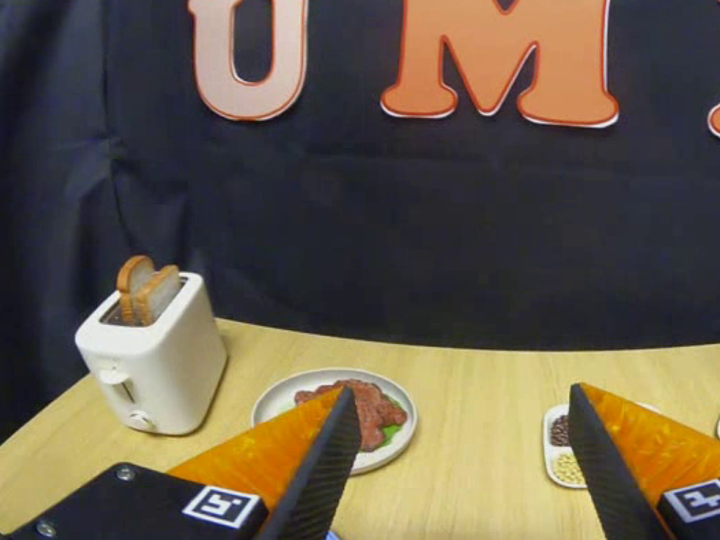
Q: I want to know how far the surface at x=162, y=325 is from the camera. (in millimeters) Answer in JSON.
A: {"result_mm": 495}
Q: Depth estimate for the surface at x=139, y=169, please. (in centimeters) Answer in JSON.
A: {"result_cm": 94.4}
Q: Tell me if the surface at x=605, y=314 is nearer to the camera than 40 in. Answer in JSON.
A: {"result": true}
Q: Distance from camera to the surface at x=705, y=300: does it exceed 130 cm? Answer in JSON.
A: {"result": false}
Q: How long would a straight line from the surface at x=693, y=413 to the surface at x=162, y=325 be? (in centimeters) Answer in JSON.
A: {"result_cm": 67.0}
